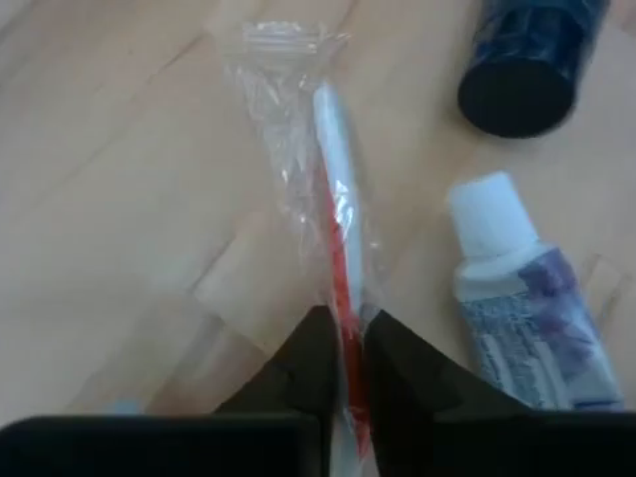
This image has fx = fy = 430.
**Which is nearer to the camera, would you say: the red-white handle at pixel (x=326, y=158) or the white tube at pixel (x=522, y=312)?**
The white tube is nearer.

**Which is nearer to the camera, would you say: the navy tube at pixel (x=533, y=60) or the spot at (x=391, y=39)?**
The navy tube at pixel (x=533, y=60) is nearer.

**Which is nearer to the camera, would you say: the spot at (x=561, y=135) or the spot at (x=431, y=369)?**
The spot at (x=431, y=369) is nearer.

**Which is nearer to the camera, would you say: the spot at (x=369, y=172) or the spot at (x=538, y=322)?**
The spot at (x=538, y=322) is nearer.

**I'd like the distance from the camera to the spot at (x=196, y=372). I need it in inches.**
About 4.2 inches from the camera.

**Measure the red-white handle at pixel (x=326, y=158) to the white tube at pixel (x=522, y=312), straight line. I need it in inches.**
My estimate is 2.4 inches.

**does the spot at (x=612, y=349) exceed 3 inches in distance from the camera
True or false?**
True

